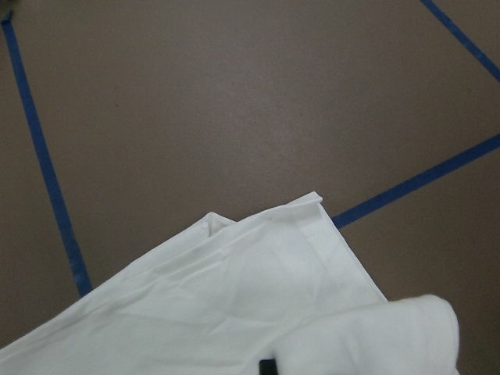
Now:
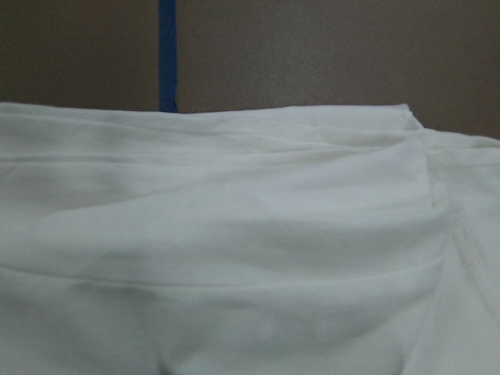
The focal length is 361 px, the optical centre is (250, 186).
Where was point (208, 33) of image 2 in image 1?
[83, 173]
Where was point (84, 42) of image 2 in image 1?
[4, 218]
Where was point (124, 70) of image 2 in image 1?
[36, 225]
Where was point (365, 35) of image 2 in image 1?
[191, 123]
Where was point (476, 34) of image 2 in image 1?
[270, 85]
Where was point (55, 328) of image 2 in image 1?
out of view
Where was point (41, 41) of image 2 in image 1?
out of view
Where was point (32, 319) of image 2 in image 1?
out of view
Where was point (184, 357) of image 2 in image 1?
out of view
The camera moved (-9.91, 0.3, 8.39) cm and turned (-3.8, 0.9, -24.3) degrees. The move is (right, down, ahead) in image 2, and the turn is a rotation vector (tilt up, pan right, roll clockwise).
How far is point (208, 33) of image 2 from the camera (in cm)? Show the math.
Match in image 1: (83, 173)
Lens distortion: small
With the camera's turn undone = (83, 173) rotated by (3.8, -0.9, 24.3) degrees = (100, 79)
Disparity in x = 100 - 208 = -108 px
Pixels from centre = 100 - 250 = -150 px
Depth = (focal length * move right - pixels from centre * move ahead) / disparity = (361 * (-9.91) - (-150) * 8.39) / (-108) = (-3577.51 - (-1258.5)) / (-108) = -2319.01 / (-108) = 21.5 cm
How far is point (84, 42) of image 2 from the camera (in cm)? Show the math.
Match in image 1: (4, 218)
Lens distortion: small
With the camera's turn undone = (4, 218) rotated by (3.8, -0.9, 24.3) degrees = (8, 88)
Disparity in x = 8 - 84 = -76 px
Pixels from centre = 8 - 250 = -242 px
Depth = (focal length * move right - pixels from centre * move ahead) / disparity = (361 * (-9.91) - (-242) * 8.39) / (-76) = (-3577.51 - (-2030.38)) / (-76) = -1547.13 / (-76) = 20.4 cm
